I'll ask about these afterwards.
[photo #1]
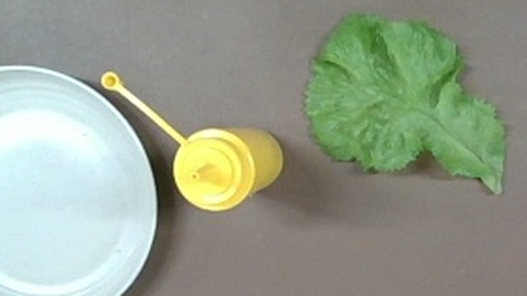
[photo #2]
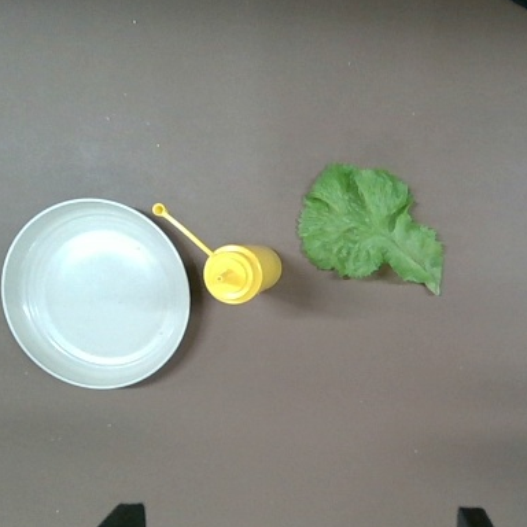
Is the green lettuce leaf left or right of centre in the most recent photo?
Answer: right
